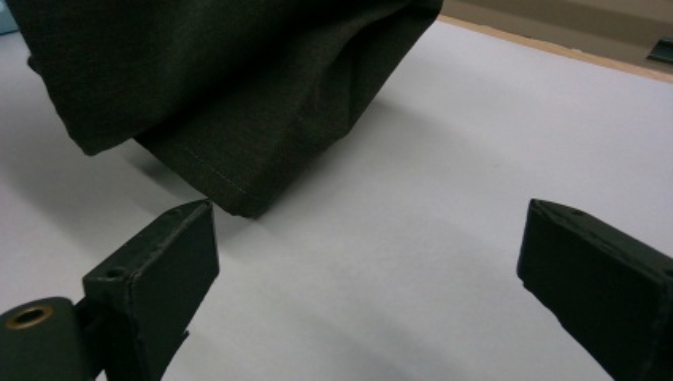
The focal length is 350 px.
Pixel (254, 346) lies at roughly 12.6 centimetres from the camera.
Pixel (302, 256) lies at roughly 15.6 centimetres from the camera.
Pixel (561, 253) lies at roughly 7.3 centimetres from the camera.
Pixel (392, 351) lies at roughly 12.8 centimetres from the camera.
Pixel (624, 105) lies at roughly 27.8 centimetres from the camera.
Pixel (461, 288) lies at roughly 14.9 centimetres from the camera.
